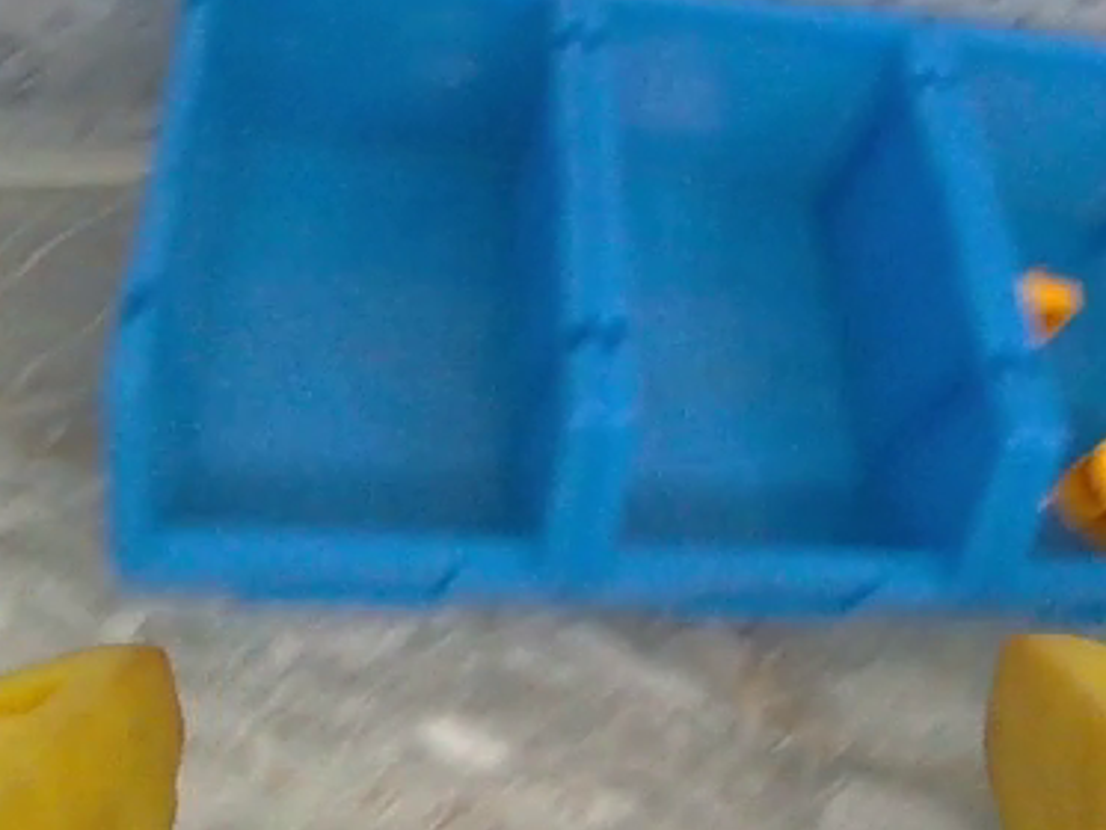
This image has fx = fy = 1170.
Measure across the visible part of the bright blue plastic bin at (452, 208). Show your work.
Physical size: about 24.6 cm
Edges: (734, 610), (802, 9)
Apparent size = sqrt((802 - 734)^2 + (610 - 9)^2) = 605 px
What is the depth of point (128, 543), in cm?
36.9
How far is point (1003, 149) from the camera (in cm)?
56.6
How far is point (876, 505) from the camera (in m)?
0.49
